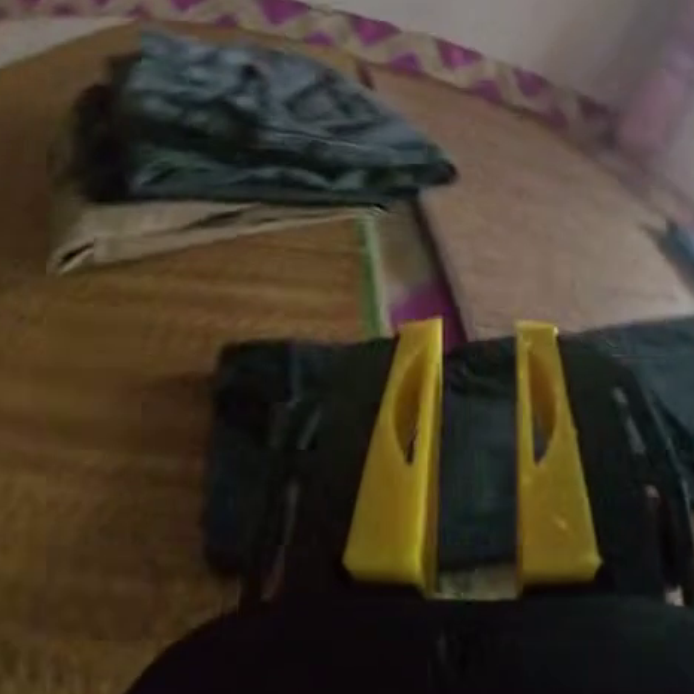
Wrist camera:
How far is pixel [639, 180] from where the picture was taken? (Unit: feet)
Approx. 5.6 ft

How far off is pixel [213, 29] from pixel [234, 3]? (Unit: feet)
Approx. 0.6 ft

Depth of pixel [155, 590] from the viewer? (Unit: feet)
Approx. 0.8 ft

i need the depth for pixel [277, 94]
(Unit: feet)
Approx. 1.9 ft

